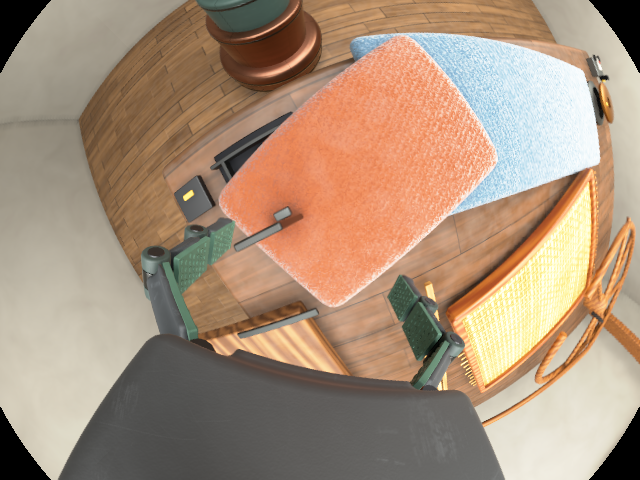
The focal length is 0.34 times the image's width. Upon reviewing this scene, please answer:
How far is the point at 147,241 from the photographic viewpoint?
49.01 inches

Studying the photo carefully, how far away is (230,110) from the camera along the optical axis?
0.98 m

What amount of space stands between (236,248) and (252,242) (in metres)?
0.02

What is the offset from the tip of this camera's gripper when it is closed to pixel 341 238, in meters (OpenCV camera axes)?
(0.040, -0.020, 0.206)

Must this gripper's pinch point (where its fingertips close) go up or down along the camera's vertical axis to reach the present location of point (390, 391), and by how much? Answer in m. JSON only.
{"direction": "down", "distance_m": 0.021}

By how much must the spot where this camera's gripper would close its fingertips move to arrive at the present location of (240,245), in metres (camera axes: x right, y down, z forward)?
(-0.083, -0.012, 0.056)

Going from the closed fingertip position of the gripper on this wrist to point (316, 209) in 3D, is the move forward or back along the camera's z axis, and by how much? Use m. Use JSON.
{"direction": "forward", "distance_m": 0.189}

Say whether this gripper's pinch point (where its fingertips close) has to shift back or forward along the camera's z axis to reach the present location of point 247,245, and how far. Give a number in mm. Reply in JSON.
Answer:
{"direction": "forward", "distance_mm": 55}

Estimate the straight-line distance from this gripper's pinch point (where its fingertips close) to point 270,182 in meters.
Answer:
0.22

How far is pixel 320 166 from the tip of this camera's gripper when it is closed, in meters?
0.21

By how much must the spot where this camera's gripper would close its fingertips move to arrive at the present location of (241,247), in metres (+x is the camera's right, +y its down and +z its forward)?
(-0.082, -0.009, 0.056)

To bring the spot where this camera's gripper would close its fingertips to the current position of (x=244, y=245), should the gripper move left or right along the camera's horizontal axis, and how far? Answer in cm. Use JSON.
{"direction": "left", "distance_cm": 7.8}

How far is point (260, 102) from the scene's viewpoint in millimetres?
357

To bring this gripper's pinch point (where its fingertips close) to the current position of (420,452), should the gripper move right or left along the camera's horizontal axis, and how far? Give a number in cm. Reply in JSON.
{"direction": "right", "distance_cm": 2.4}

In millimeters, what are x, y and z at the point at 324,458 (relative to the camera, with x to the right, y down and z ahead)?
(1, 38, 24)

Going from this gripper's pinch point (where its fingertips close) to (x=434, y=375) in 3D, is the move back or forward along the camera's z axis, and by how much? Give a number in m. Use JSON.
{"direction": "back", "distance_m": 0.098}

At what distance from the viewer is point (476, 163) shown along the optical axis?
1.055ft

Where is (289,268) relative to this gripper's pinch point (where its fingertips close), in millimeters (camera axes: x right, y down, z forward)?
(-54, 36, 231)
